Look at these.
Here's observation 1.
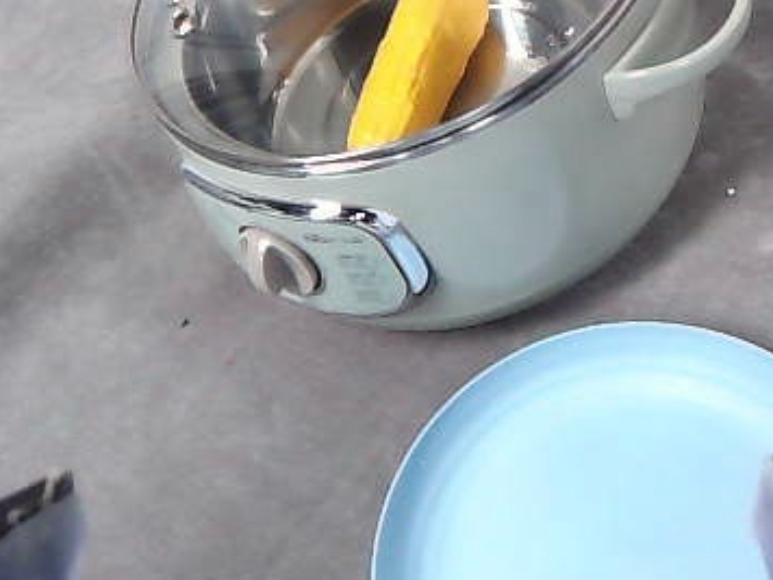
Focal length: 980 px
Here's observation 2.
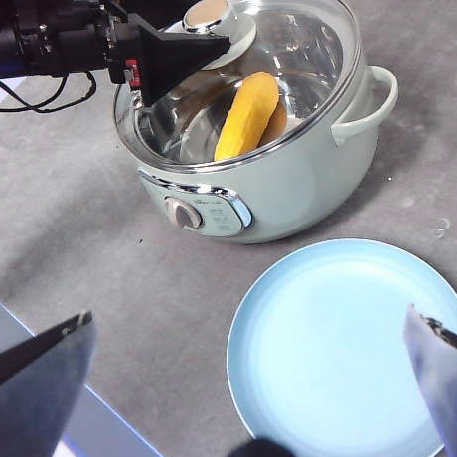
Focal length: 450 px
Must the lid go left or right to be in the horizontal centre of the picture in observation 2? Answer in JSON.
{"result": "left"}
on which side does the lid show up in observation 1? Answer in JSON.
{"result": "left"}
